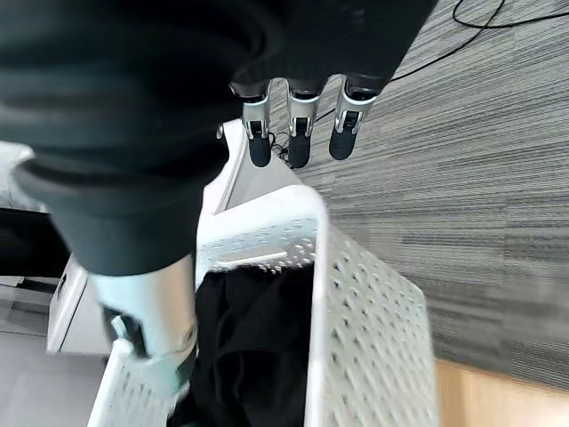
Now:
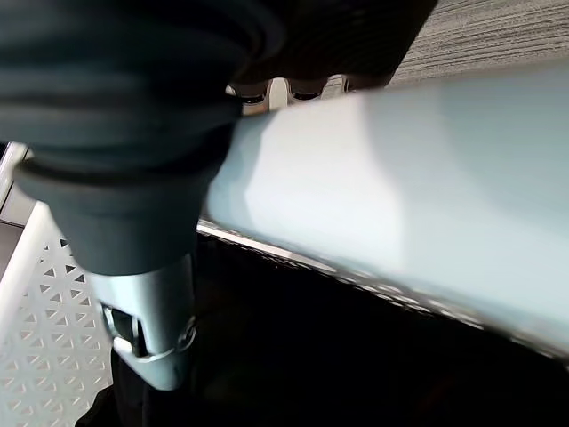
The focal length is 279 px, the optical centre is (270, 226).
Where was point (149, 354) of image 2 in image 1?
on the gripper
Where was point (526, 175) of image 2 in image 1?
out of view
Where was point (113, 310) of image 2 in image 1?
on the gripper
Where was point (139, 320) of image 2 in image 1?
on the gripper
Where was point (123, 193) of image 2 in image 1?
on the gripper
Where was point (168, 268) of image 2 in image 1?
on the gripper
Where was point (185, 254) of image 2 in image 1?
on the gripper
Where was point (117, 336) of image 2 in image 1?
on the gripper
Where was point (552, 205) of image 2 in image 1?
out of view
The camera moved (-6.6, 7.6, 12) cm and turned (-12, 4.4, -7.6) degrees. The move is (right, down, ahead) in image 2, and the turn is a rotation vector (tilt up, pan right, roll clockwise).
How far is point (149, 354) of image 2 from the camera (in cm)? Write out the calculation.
Match in image 1: it moves with the camera, so can't triangulate
Estimated depth ≈ 7.2 cm
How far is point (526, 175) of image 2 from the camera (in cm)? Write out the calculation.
Match in image 1: out of view, so can't triangulate
Estimated depth ≈ 3.5 cm
